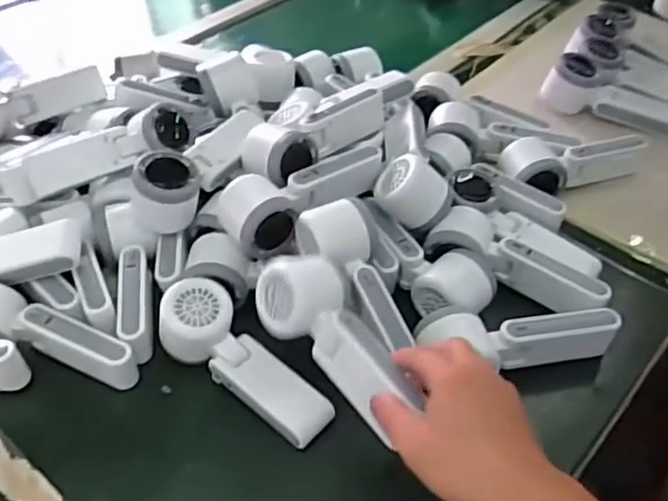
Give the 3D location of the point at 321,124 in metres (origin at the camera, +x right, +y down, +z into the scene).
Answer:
(-0.013, -0.122, 0.642)

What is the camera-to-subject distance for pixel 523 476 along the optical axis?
372mm

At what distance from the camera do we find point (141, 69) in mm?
836

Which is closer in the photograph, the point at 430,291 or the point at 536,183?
the point at 430,291

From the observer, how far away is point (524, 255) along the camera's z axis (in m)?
0.589

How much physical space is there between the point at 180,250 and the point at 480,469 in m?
0.335

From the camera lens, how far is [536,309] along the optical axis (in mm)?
596

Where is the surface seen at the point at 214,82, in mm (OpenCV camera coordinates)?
(-126, -175, 694)

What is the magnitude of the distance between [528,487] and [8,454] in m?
0.375

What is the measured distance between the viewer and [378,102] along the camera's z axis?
0.685 metres

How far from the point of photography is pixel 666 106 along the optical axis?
0.788 metres

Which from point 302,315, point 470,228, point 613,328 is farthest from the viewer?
point 470,228

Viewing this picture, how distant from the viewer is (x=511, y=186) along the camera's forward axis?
65.4cm

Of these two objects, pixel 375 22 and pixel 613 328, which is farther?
pixel 375 22

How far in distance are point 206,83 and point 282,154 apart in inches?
6.34

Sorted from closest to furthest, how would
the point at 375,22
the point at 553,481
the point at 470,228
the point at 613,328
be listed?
the point at 553,481, the point at 613,328, the point at 470,228, the point at 375,22

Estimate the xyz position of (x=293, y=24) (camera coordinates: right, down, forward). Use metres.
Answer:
(-0.076, -0.417, 1.231)

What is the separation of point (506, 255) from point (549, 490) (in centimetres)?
26.7

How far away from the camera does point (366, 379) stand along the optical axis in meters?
0.448

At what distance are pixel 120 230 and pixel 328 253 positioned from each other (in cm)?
19.9

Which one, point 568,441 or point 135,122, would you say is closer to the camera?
point 568,441

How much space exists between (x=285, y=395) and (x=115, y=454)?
0.454ft

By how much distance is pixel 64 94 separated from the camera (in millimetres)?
725
